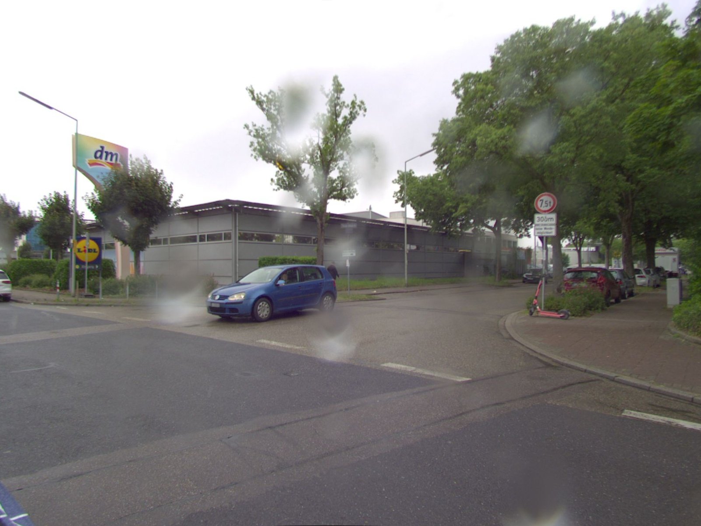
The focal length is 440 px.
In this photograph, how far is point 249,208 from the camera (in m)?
26.1

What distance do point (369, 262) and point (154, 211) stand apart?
1864 cm

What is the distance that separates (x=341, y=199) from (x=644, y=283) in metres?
19.5

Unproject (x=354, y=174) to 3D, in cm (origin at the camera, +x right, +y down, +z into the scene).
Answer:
(18, -380, 1940)

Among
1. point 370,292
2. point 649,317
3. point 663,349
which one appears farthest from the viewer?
point 370,292

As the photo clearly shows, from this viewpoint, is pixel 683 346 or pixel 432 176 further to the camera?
pixel 432 176

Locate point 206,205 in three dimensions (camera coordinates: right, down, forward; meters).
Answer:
(-8.51, -3.28, 25.43)

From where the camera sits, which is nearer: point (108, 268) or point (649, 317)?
point (649, 317)

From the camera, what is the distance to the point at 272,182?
20969 millimetres

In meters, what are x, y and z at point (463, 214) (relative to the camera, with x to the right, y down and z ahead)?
(7.64, -3.19, 30.04)

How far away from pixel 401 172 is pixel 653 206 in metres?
18.8

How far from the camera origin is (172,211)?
2229cm

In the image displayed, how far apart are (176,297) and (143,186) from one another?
5918 mm

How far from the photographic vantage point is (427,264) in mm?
43647

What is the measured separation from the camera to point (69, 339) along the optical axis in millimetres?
8424

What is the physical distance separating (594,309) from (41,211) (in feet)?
106

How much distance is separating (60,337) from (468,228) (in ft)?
119

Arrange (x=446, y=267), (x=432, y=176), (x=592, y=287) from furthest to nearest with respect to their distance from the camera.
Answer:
1. (x=446, y=267)
2. (x=432, y=176)
3. (x=592, y=287)

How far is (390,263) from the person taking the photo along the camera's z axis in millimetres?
38273

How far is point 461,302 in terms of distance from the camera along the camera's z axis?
17.8 metres

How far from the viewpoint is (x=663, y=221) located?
37558 mm

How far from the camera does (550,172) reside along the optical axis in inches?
494

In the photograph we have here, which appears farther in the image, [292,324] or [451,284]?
[451,284]
